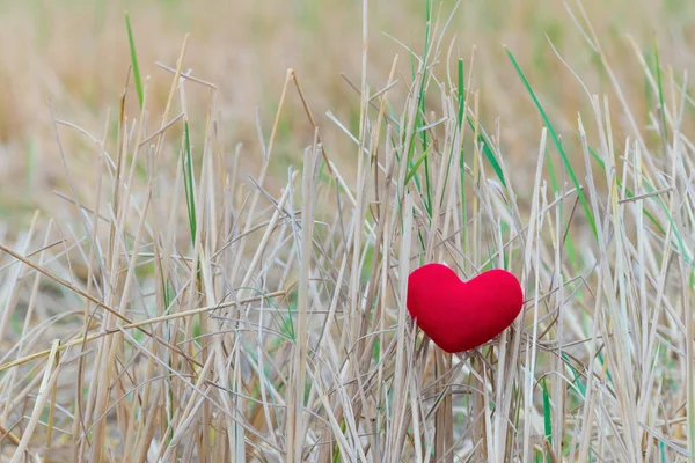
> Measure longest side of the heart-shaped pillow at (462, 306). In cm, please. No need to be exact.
At full length, the heart-shaped pillow at (462, 306) measures close to 9 cm.
